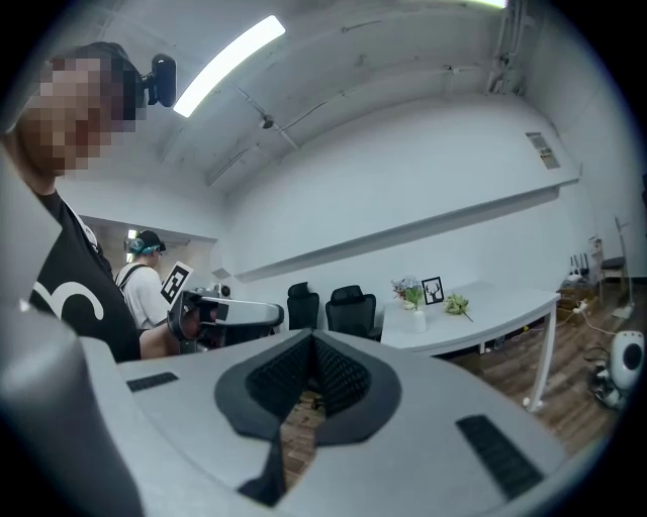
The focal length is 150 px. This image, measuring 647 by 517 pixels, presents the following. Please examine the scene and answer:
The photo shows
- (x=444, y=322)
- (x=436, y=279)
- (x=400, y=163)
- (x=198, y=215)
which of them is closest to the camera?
(x=444, y=322)

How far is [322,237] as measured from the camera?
1.689 m

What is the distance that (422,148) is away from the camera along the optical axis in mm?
1261

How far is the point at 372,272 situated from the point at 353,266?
0.223 meters

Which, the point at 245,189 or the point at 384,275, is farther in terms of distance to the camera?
the point at 245,189

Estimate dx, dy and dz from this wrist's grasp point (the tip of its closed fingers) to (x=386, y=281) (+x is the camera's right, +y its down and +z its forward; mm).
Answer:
(733, 197, 1397)

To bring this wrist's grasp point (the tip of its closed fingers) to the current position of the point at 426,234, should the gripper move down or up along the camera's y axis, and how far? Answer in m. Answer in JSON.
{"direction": "up", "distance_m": 0.285}

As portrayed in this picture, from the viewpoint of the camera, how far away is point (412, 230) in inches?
56.03

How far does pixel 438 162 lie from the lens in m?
1.187

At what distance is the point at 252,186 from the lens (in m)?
2.313

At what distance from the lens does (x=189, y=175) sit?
6.324ft

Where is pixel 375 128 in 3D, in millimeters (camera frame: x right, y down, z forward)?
(725, -1603, 1496)

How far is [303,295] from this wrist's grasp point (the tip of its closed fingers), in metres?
1.740

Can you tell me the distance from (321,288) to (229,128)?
8.160ft

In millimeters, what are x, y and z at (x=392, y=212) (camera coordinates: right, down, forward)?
(746, -444, 1385)

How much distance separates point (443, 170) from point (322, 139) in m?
1.544

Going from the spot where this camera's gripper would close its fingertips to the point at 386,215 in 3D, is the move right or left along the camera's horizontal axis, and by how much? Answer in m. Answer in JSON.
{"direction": "right", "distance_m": 0.697}

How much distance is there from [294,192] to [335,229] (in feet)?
2.606

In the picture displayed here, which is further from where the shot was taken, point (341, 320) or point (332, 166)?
point (332, 166)

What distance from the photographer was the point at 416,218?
128.3 centimetres

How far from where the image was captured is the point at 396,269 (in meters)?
1.469

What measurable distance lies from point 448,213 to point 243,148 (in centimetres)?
270.2

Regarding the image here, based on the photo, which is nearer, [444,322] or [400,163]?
[444,322]

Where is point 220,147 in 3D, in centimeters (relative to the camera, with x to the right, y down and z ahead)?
(-146.5, -167.0, 179.6)

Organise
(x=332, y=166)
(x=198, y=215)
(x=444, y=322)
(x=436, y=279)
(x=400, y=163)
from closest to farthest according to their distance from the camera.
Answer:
(x=444, y=322)
(x=436, y=279)
(x=400, y=163)
(x=332, y=166)
(x=198, y=215)

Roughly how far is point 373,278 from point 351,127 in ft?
6.388

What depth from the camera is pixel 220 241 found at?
2331 mm
